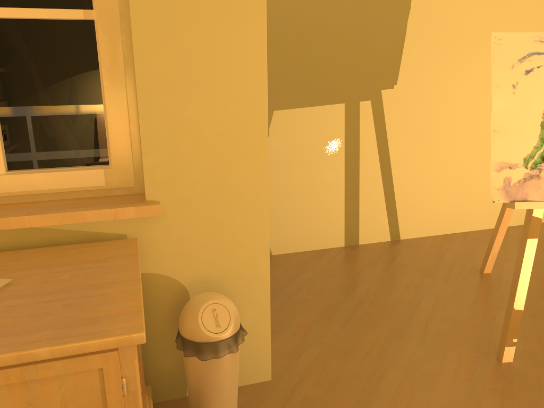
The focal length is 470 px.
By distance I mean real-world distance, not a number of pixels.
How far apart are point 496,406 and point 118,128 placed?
1812 millimetres

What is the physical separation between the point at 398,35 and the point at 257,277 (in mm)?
2250

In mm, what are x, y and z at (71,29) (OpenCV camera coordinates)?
(-691, -601, 1623)

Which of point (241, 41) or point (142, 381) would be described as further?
point (142, 381)

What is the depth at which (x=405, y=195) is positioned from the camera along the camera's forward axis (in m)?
3.65

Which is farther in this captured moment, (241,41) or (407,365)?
(407,365)

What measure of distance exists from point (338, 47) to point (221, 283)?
6.67 ft

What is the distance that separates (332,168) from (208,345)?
2.09 metres

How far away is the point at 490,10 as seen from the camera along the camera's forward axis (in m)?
3.47

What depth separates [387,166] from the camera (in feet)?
11.6

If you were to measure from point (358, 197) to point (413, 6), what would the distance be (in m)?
1.39

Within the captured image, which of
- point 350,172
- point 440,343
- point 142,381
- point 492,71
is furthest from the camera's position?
point 350,172

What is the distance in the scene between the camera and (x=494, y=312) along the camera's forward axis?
260 centimetres

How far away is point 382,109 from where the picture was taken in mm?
3414

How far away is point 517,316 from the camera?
83.8 inches

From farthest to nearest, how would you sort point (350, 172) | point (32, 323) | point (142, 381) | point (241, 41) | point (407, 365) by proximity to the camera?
point (350, 172)
point (407, 365)
point (142, 381)
point (241, 41)
point (32, 323)

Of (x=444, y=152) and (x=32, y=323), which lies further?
(x=444, y=152)

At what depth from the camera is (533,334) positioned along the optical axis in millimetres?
2375

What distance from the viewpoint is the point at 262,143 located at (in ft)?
5.78

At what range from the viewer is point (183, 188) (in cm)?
172

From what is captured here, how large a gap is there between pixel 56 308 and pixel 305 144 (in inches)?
93.4

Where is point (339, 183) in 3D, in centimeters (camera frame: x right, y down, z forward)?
(50, -15, 347)

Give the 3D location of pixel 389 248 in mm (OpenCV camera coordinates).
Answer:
(883, 338, 3552)
